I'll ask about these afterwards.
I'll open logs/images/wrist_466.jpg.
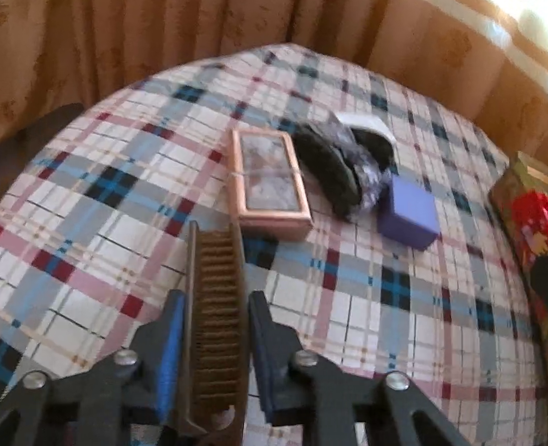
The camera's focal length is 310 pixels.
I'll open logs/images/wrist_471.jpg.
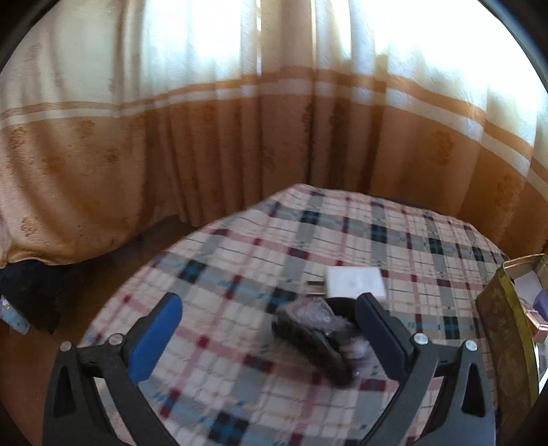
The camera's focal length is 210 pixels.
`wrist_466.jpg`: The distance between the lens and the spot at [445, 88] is 44.6 cm.
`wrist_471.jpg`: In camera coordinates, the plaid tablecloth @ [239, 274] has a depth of 17.6 cm.
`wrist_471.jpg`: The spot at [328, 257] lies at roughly 19.4 cm from the camera.
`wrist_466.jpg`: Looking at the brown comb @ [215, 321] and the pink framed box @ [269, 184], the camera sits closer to the brown comb.
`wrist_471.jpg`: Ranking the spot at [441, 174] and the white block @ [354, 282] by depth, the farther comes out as the spot at [441, 174].
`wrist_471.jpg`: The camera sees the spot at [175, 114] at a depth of 69.4 cm.
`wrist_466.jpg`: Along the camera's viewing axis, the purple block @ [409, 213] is 17.4 cm out.
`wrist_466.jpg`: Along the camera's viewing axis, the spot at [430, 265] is 18.0 cm out.
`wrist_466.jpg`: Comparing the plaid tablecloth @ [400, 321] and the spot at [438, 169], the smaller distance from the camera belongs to the plaid tablecloth @ [400, 321].
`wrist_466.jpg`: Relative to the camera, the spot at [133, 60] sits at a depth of 70.7 cm.
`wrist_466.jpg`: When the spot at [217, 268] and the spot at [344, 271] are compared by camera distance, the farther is the spot at [344, 271].
